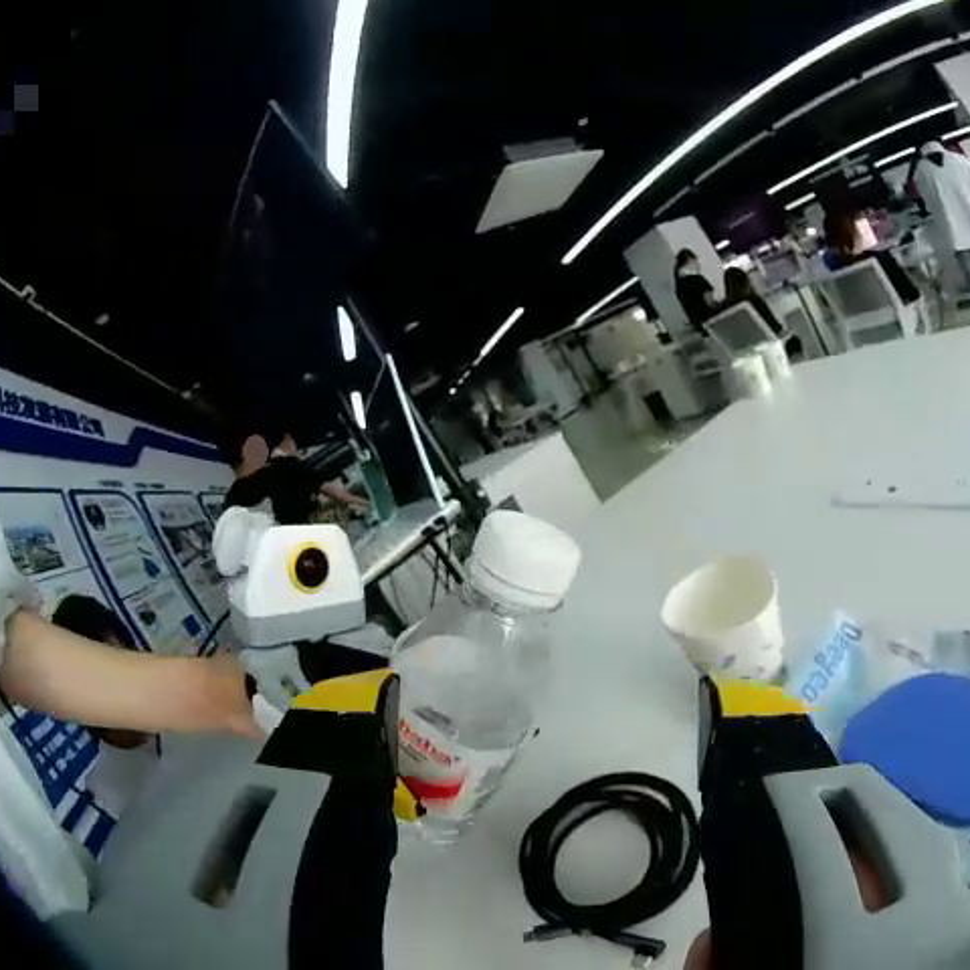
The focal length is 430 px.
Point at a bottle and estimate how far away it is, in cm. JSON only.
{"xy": [471, 665], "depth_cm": 11.9}
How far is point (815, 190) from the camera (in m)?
2.01
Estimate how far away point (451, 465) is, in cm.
77.2
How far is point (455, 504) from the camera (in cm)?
62.4
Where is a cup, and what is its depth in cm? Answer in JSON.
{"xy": [722, 611], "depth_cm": 24.4}
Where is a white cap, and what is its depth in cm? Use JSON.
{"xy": [526, 560], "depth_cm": 11.8}
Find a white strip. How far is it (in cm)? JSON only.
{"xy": [799, 176], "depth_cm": 310.1}
